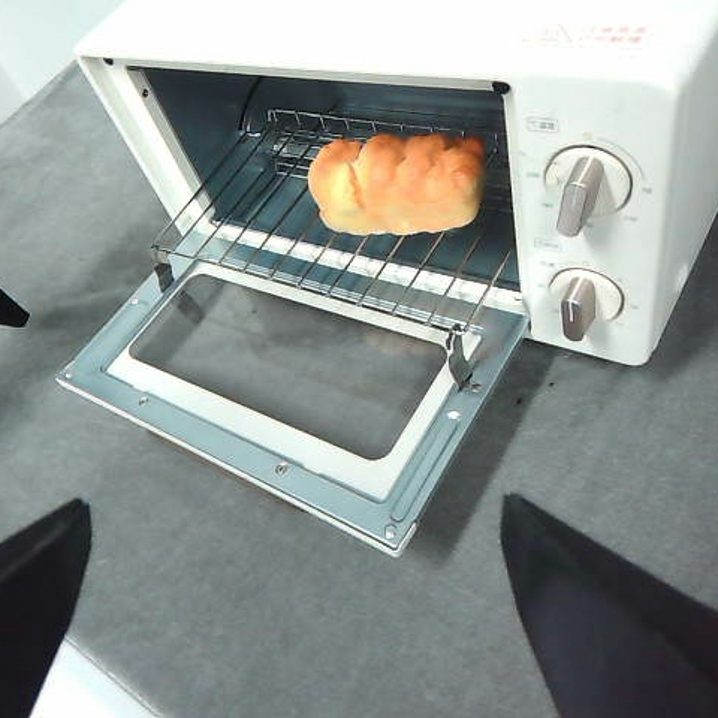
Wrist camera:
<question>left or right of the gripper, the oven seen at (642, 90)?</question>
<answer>right</answer>
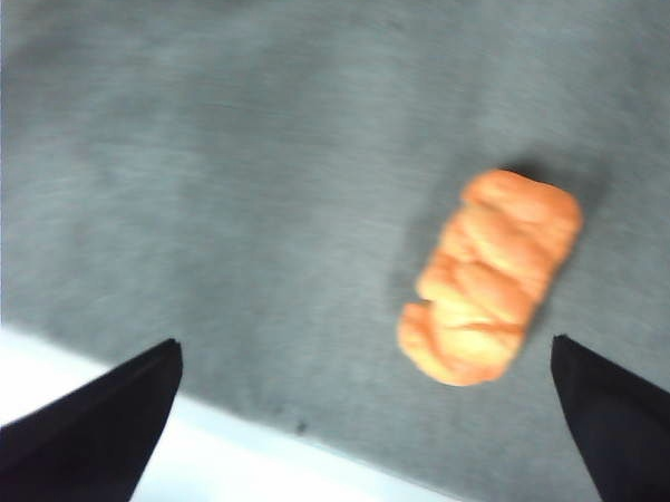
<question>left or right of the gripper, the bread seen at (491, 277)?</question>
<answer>right</answer>
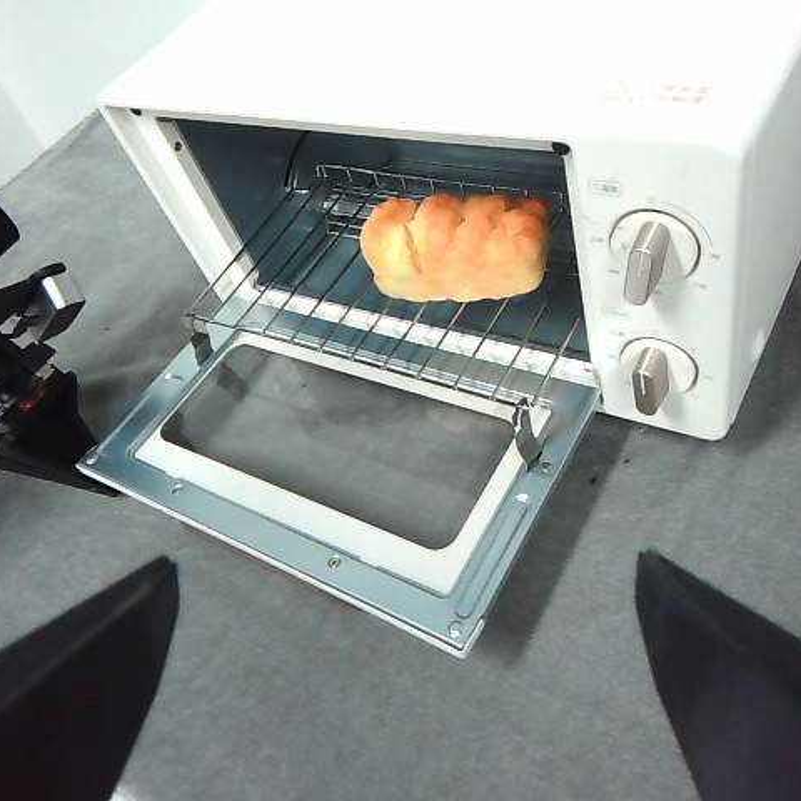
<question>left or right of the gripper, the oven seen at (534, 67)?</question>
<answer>right</answer>
